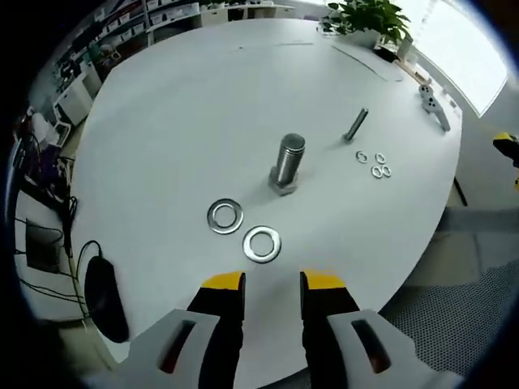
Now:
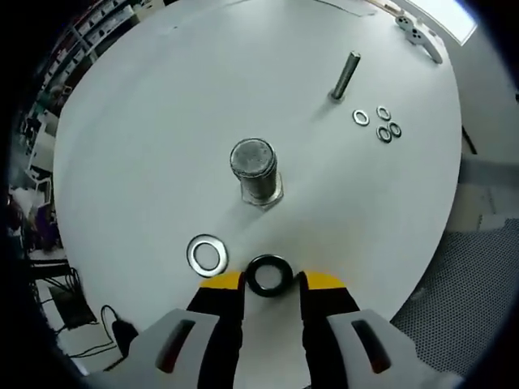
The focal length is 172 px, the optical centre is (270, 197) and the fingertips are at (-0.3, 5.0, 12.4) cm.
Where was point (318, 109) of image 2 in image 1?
[332, 143]
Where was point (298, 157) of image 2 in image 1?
[311, 170]
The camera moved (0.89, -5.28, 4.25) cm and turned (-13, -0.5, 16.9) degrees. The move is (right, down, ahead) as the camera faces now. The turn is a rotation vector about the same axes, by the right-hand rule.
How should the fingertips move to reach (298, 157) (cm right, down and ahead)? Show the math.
Same point in image 1: (311, 170)
Lens distortion: small
With the camera's turn undone = (311, 170) rotated by (13, 0.5, -16.9) degrees = (299, 116)
Disparity in y = 116 − 157 = -41 px
Pixels from centre = 116 − 197 = -81 px
Depth = (focal length × move down − pixels from centre × move ahead) ÷ disparity = (172 × (-5.28) − (-81) × 4.25) ÷ (-41) = (-908.16 − (-344.25)) ÷ (-41) = -563.91 ÷ (-41) = 13.8 cm
Right of the camera = (x − centre x) × depth ÷ focal length = (298 − 270) × 13.8 ÷ 172 = 2.2 cm
Down from the camera = (y − centre y) × depth ÷ focal length = (157 − 197) × 13.8 ÷ 172 = -3.2 cm
Offset = (right, down, depth) − fingertips = (2.2, -3.2, 13.8) − (-0.3, 5.0, 12.4) = (2.5, -8.2, 1.4) cm
Between the fingers? no
